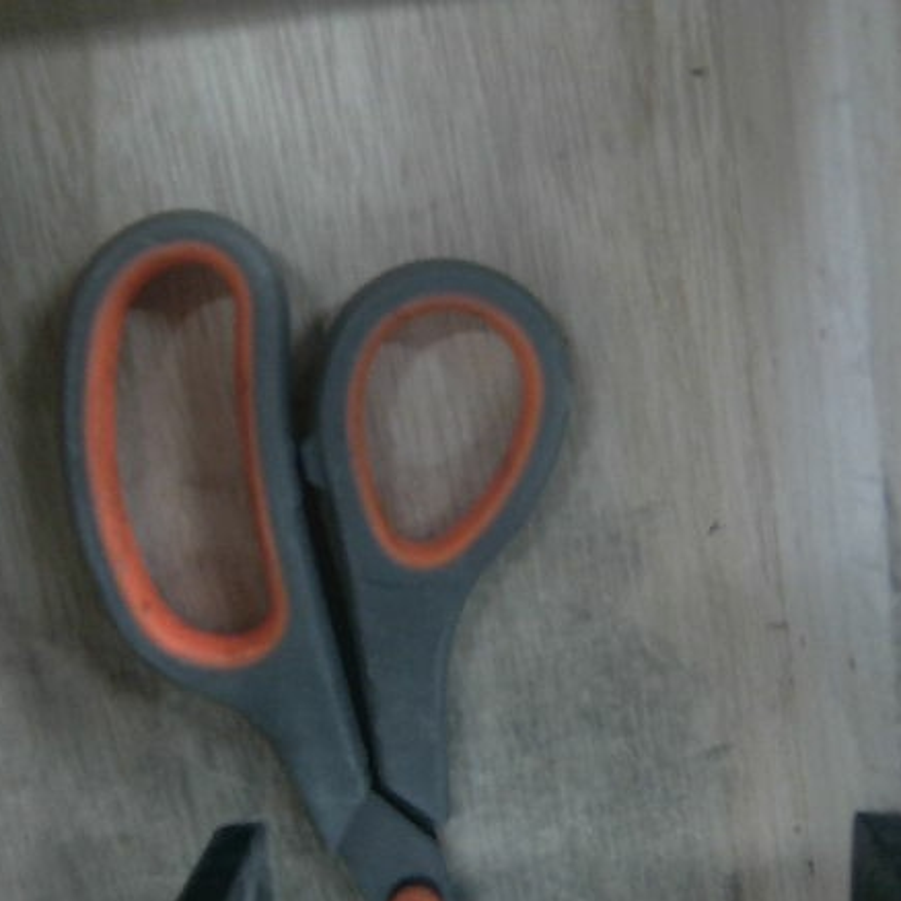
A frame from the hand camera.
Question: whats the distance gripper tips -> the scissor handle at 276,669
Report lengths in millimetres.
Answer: 55 millimeters.

